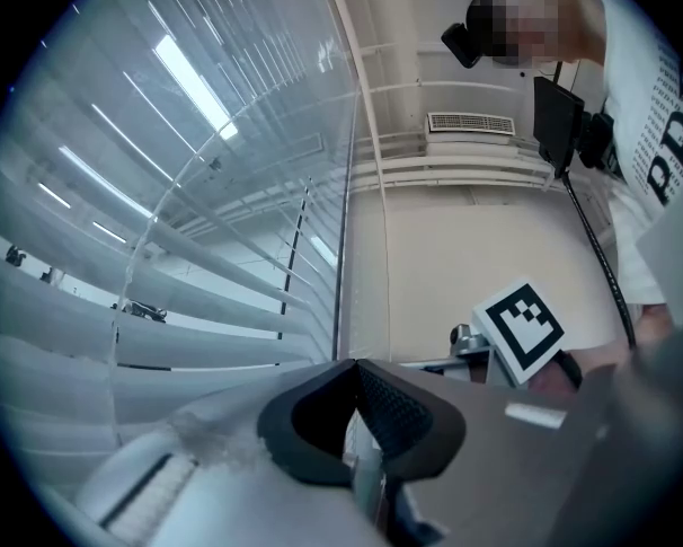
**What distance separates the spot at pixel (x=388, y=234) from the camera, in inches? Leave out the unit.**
70.5

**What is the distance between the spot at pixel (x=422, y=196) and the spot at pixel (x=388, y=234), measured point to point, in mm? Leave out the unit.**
730

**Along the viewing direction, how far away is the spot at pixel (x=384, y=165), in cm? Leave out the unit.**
145.3

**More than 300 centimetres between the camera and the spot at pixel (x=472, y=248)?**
Nope

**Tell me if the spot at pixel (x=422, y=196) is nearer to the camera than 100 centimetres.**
Nope

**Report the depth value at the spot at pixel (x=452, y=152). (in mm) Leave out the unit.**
1385

